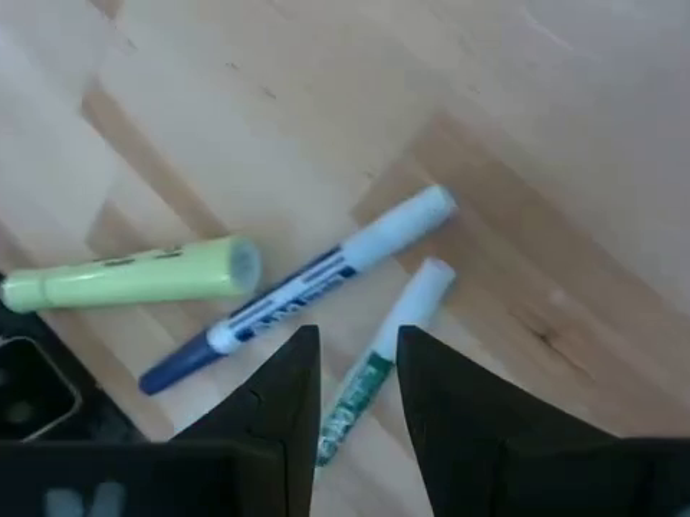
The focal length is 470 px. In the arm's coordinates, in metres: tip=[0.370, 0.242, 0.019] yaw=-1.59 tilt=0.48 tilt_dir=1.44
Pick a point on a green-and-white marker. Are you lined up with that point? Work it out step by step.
Green-and-white marker: pixel (413, 310)
Where the gripper would land: (394, 301)
Gap right in the image ≈ 0.006 m
Gap up in the image ≈ -0.001 m
Image right, in the arm's axes = (cos(yaw), sin(yaw)) = (cos(-1.59), sin(-1.59)) = (-0.019, -1.000)
Image up, in the arm's axes = (-sin(yaw), cos(yaw)) = (1.000, -0.019)
Move = gap right · image right + gap up · image up = 0.006 · (-0.019, -1.000) + (-0.001) · (1.000, -0.019) = (-0.001, -0.006) m
Goal = tip + move = (0.370, 0.242) + (-0.001, -0.006) = (0.369, 0.236) m
Distance to move = √((-0.001)² + (-0.006)²) = 0.006 m
Lined up (within 0.02 m)? 0.006 < 0.02, so yes
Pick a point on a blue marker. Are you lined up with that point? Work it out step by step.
Blue marker: pixel (403, 224)
Where the gripper would land: (394, 301)
Gap right in the image ≈ 0.005 m
Gap up in the image ≈ 0.025 m
Image right, in the arm's axes = (cos(yaw), sin(yaw)) = (cos(-1.59), sin(-1.59)) = (-0.019, -1.000)
Image up, in the arm's axes = (-sin(yaw), cos(yaw)) = (1.000, -0.019)
Move = gap right · image right + gap up · image up = 0.005 · (-0.019, -1.000) + 0.025 · (1.000, -0.019) = (0.025, -0.005) m
Goal = tip + move = (0.370, 0.242) + (0.025, -0.005) = (0.395, 0.237) m
Distance to move = √(0.025² + (-0.005)²) = 0.025 m
Lined up (within 0.02 m)? 0.025 ≥ 0.02, so no
